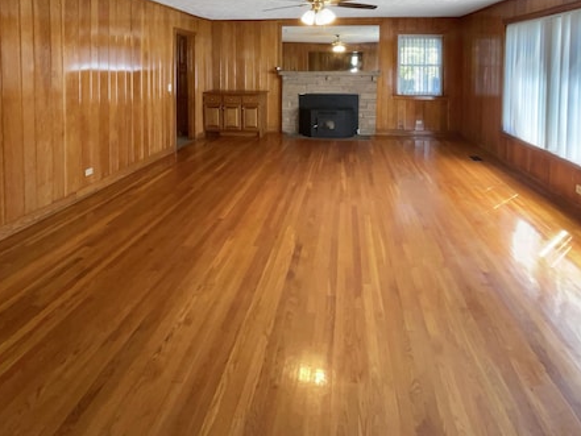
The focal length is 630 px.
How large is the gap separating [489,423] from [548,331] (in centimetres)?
110

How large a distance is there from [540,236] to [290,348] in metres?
3.05

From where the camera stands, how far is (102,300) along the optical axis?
12.0 ft

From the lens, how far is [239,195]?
263 inches

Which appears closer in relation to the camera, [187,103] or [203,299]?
[203,299]

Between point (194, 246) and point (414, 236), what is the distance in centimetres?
179

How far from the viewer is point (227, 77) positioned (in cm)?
1268

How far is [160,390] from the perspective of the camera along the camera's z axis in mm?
2642

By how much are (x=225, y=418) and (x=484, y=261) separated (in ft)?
8.91

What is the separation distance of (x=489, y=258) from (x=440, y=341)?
5.33 feet

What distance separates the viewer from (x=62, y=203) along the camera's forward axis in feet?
19.9

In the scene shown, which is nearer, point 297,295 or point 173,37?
point 297,295

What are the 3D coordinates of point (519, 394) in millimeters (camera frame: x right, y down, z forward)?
(948, 731, 2683)

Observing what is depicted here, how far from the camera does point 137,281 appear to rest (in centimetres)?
399

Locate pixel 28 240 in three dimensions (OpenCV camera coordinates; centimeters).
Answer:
(-210, 18, 494)

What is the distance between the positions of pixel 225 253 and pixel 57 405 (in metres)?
2.22

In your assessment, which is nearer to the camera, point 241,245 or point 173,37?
point 241,245

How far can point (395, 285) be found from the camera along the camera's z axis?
13.2 feet

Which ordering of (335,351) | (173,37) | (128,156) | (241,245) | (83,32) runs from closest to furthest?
1. (335,351)
2. (241,245)
3. (83,32)
4. (128,156)
5. (173,37)

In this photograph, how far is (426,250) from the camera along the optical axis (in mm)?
4787

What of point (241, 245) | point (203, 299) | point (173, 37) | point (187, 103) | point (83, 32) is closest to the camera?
point (203, 299)

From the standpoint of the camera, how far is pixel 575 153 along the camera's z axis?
642 centimetres

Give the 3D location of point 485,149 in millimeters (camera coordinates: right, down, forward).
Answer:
(3119, -1103, 10253)
